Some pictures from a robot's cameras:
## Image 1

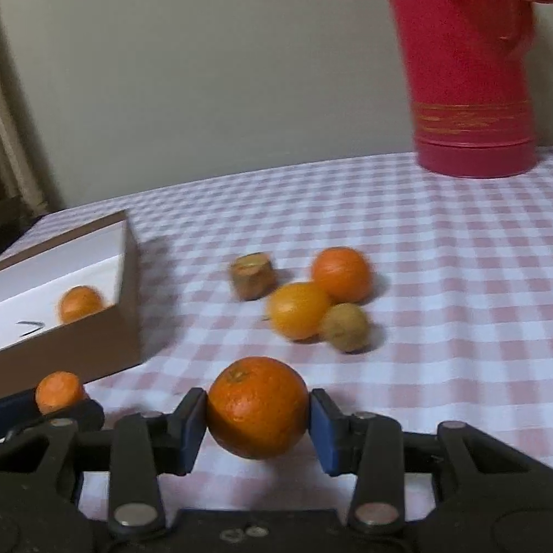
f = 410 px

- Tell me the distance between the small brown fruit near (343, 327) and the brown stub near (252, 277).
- approx. 9.0 cm
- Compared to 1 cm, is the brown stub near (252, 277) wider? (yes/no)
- yes
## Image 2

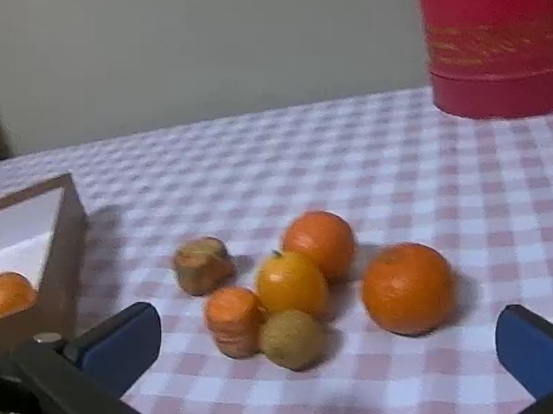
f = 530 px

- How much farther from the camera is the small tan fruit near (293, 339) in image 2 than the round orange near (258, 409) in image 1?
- 8.5 cm
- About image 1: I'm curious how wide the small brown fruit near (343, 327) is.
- approx. 2.6 cm
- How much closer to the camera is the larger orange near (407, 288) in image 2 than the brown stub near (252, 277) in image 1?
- 6.3 cm
